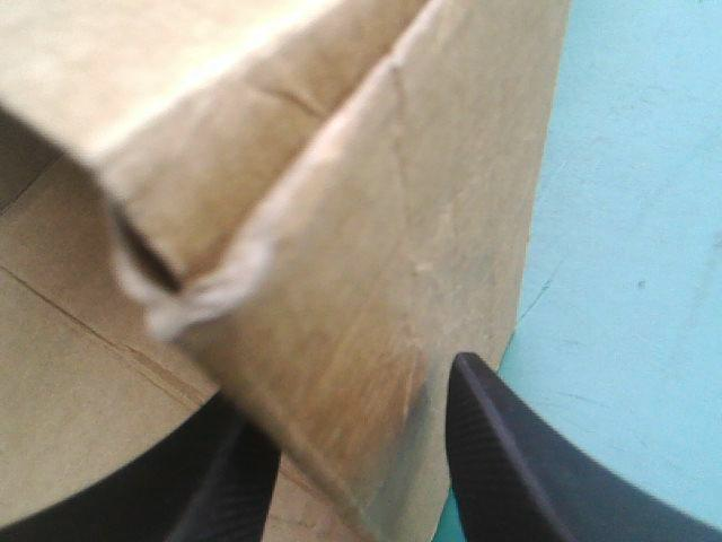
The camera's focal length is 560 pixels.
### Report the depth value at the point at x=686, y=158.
25cm

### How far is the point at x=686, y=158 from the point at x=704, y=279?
6cm

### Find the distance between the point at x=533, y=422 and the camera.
9cm

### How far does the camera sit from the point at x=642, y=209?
25cm

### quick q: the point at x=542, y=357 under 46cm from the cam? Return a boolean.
True

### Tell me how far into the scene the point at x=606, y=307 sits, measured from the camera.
23cm

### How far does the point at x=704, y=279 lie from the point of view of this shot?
23cm

